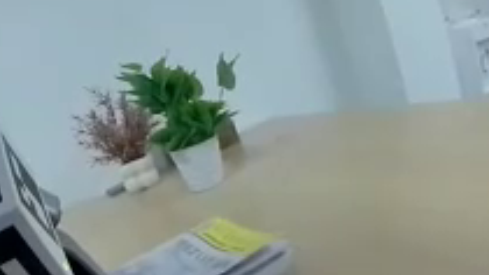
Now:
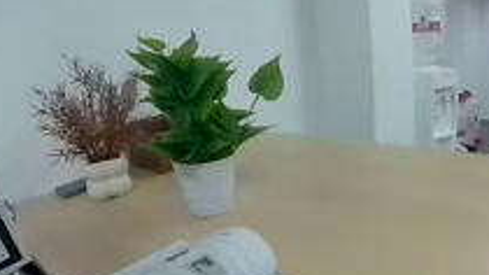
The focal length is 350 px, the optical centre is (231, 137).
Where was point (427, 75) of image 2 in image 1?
[465, 30]
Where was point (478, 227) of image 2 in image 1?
[419, 165]
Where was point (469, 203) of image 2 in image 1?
[425, 146]
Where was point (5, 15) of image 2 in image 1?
[42, 62]
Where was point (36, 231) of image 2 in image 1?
[81, 220]
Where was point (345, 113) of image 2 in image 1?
[376, 84]
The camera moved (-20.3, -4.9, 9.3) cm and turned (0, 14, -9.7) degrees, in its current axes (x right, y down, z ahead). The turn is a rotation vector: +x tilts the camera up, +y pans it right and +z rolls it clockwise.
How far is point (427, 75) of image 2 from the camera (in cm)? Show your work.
Match in image 1: (465, 30)
Lens distortion: too large to triangulate
Depth by eye ≈ 181.6 cm
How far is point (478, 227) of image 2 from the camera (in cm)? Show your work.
Match in image 1: (419, 165)
Lens distortion: too large to triangulate
Depth by eye ≈ 41.6 cm
